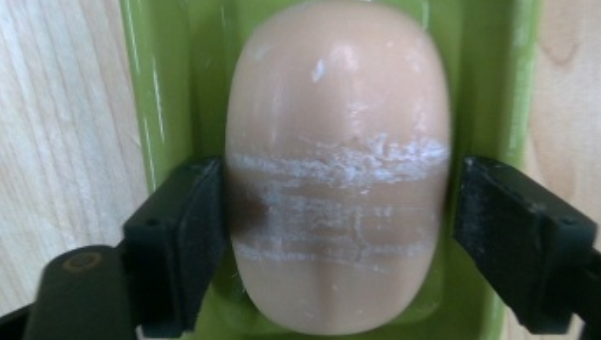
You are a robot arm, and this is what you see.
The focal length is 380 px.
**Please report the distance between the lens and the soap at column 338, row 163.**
74mm

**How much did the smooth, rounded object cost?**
Can't tell from the photo

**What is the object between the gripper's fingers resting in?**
A green tray

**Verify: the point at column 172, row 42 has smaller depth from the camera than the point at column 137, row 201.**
yes

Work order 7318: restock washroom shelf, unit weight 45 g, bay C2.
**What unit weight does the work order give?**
The work order gives a unit weight of 45 g.

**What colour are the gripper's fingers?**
The gripper's fingers are black.

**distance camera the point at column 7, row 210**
126mm

